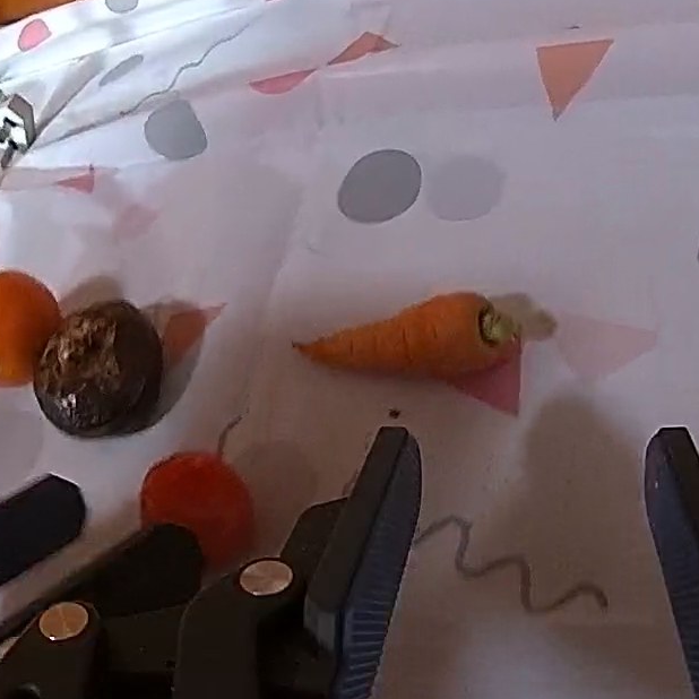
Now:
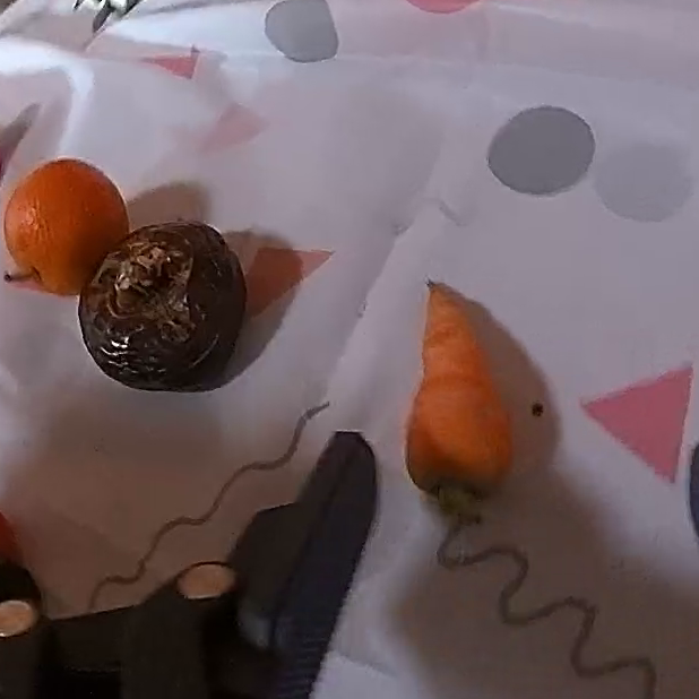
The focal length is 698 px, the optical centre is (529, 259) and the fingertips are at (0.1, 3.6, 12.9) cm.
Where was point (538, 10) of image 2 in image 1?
[363, 72]
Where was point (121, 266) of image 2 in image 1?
[60, 342]
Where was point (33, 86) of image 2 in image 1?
out of view
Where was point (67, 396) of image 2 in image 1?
[36, 461]
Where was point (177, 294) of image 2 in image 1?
[106, 354]
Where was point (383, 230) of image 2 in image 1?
[264, 276]
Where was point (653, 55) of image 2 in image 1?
[456, 87]
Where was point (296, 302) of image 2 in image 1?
[204, 347]
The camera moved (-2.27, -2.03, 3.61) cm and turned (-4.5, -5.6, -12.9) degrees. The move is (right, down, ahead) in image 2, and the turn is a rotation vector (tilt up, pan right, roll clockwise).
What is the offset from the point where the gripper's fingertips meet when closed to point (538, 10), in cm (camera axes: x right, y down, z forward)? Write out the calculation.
Match in image 1: (363, 72)
Lens distortion: too large to triangulate
Depth by eye ≈ 19.9 cm
Right of the camera ≈ 0.3 cm
Down from the camera ≈ -7.4 cm
From the fingertips = (right, down, depth) - fingertips = (0.3, -7.4, 19.9) - (0.1, 3.6, 12.9) = (0.2, -11.0, 7.0) cm
Between the fingers? no
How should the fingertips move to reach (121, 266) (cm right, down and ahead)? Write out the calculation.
Match in image 1: (60, 342)
Lens distortion: large, but it has little effect on this depth
Without the rotation = (60, 342) rotated by (4.5, 5.6, 12.9) degrees = (153, 191)
Parallax in y = 191 - 266 = -75 px
Pixels from centre = 191 - 259 = -68 px
Depth = (focal length × move down - pixels from centre × move ahead) / parallax = (698 × (-2.03) - (-68) × 3.61) / (-75) = (-1416.94 - (-245.48)) / (-75) = -1171.46 / (-75) = 15.6 cm
Right of the camera ≈ -10.4 cm
Down from the camera ≈ 0.2 cm
From the fingertips = (right, down, depth) - fingertips = (-10.4, 0.2, 15.6) - (0.1, 3.6, 12.9) = (-10.5, -3.4, 2.7) cm
Between the fingers? no
